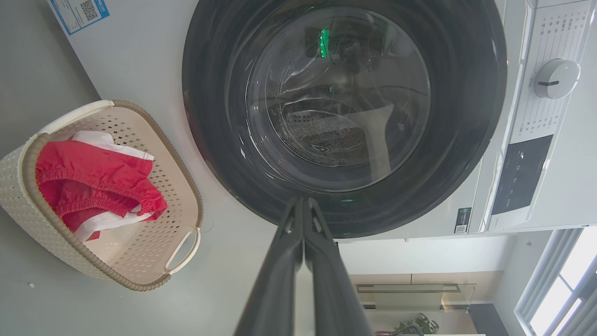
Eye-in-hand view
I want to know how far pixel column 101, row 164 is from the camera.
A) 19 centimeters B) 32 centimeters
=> B
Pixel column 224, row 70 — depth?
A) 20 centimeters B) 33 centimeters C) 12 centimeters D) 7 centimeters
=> B
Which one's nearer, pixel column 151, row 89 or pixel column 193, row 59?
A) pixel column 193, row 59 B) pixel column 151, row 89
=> A
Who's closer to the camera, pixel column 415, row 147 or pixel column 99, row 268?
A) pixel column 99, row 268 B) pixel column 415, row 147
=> A
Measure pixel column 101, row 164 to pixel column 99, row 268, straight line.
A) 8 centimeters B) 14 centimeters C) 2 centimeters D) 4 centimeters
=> B
